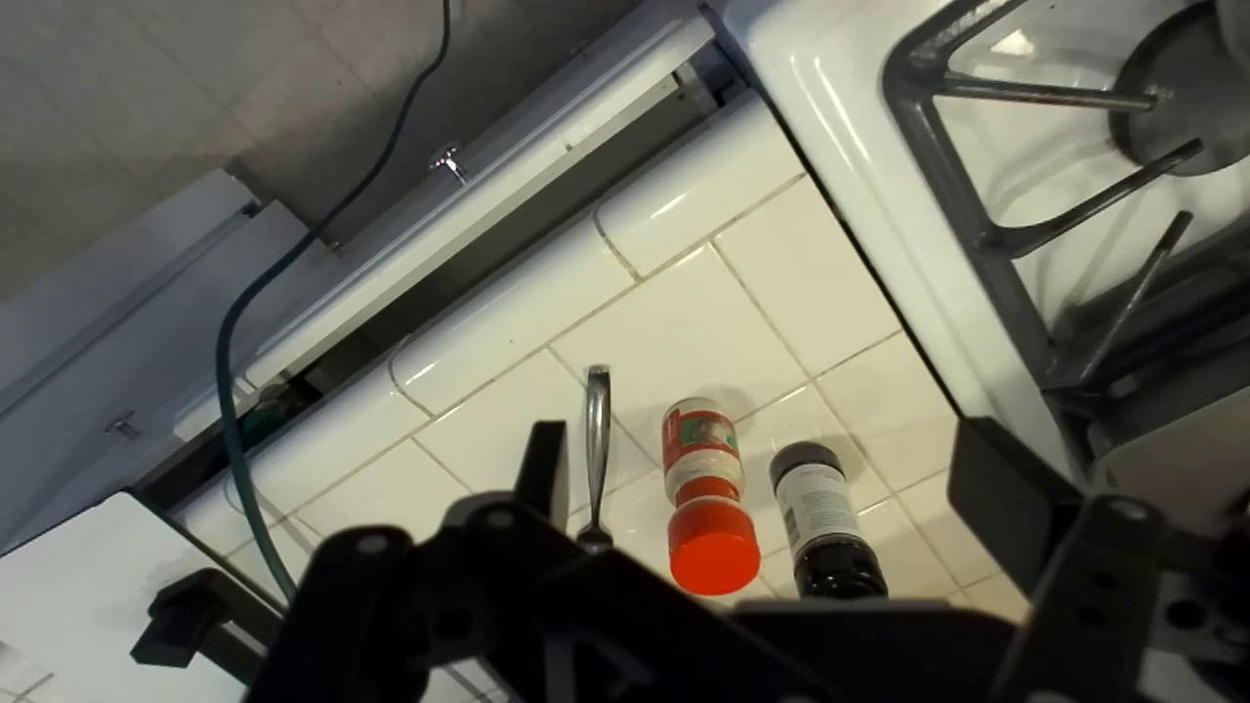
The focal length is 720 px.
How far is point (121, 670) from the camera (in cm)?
53.5
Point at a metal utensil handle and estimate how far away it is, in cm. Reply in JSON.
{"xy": [597, 379], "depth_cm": 41.5}
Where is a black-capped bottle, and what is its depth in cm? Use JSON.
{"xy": [835, 559], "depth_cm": 36.3}
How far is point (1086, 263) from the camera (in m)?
0.425
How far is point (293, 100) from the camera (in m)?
1.231
